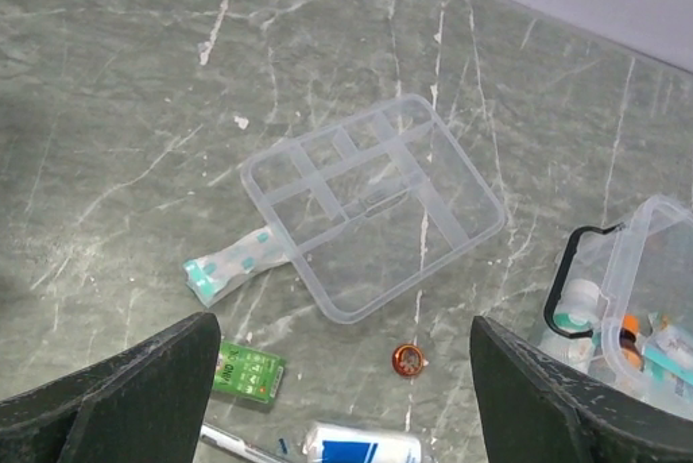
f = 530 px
Question: Find the depth of the white bottle near (x=576, y=312). Answer in millimeters.
Answer: Around 399 mm.

Question: how far left or right do the fingers have to go to be in line with the white bottle near (x=576, y=312)
Answer in millimeters.
Answer: 158 mm right to line up with the white bottle near (x=576, y=312).

